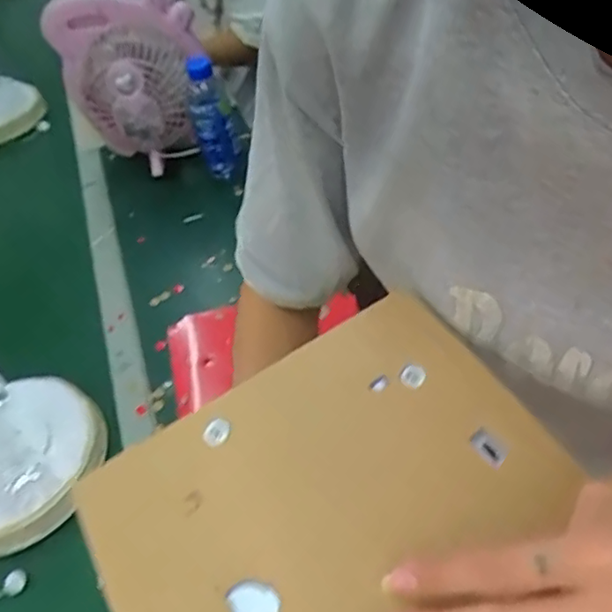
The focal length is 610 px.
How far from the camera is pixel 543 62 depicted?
225mm

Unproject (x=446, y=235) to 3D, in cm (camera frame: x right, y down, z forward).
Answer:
(7.1, -3.6, 31.1)

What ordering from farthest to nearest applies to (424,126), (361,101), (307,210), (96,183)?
(96,183) → (307,210) → (361,101) → (424,126)

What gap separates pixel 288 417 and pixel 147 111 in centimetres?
78.1

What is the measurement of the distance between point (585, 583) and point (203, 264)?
778mm

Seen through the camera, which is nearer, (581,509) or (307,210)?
(581,509)

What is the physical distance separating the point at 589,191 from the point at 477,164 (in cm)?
5.0

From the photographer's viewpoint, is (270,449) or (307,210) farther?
(307,210)

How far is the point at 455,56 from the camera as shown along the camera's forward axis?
0.833 feet

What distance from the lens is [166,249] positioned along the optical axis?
3.255 ft

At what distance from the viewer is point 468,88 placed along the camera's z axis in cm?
25.7

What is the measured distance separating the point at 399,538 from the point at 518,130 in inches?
7.52

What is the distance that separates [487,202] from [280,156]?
0.481ft

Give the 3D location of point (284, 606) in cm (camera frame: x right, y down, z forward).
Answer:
(-1.0, 13.5, 27.6)

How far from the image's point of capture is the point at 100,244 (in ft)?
3.213

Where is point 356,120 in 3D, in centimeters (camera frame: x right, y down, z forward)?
(2.7, -9.7, 32.2)

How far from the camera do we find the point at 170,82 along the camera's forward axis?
966 millimetres

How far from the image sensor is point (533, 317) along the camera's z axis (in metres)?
0.317

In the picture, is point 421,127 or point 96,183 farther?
point 96,183

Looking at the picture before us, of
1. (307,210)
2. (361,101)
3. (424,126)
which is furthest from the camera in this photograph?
(307,210)

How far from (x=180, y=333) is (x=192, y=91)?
405 millimetres

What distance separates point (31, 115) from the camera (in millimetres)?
1322

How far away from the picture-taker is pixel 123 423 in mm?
756
